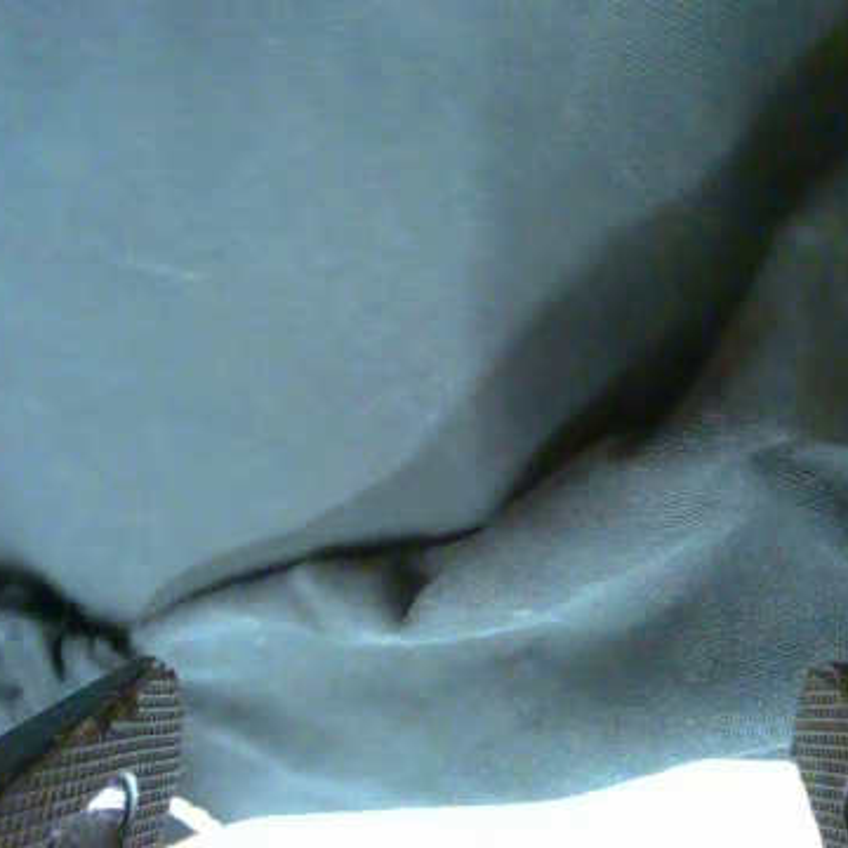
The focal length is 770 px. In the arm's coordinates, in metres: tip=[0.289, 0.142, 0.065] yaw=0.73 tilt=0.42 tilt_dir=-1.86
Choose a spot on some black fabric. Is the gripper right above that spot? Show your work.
Black fabric: at (538, 366)
Going straight down, the gripper lands at: (627, 384)
Offset right in the picture ≈ -0.019 m
Offset up in the picture ≈ 0.000 m
Picture right, in the arm's axes = (cos(yaw), sin(yaw)) = (cos(0.73), sin(0.73)) = (0.745, 0.667)
Picture up, in the arm's axes = (-sin(yaw), cos(yaw)) = (-0.667, 0.745)
Move = offset right · picture right + offset up · picture up = -0.019 · (0.745, 0.667) + 0.000 · (-0.667, 0.745) = (-0.014, -0.013) m
New position = tip + move = (0.289, 0.142) + (-0.014, -0.013) = (0.275, 0.129) m
Length of the move = √((-0.014)² + (-0.013)²) = 0.019 m
Lined up (within 0.02 m)? 0.019 < 0.02, so yes
